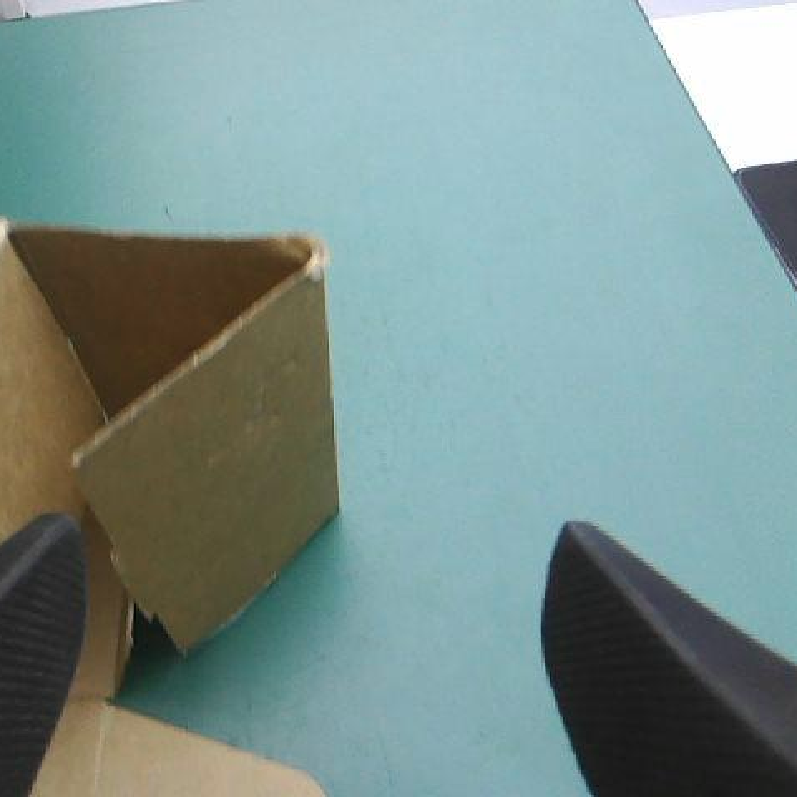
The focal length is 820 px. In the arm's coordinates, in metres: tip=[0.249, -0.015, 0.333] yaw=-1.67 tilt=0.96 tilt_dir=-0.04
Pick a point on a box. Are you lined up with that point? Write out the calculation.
Box: at (165, 432)
Spot straight below the gripper: (350, 792)
Offset right in the image: about -0.053 m
Offset up in the image: about 0.081 m
Image right, in the arm's axes = (cos(yaw), sin(yaw)) = (cos(-1.67), sin(-1.67)) = (-0.099, -0.995)
Image up, in the arm's axes = (-sin(yaw), cos(yaw)) = (0.995, -0.099)
Move = offset right * image right + offset up * image up = -0.053 * (-0.099, -0.995) + 0.081 * (0.995, -0.099) = (0.086, 0.045) m
Target = tip + move = (0.249, -0.015) + (0.086, 0.045) = (0.335, 0.030) m
Distance to move = sqrt(0.086^2 + 0.045^2) = 0.097 m
Lined up (within 0.02 m)? 0.097 >= 0.02, so no
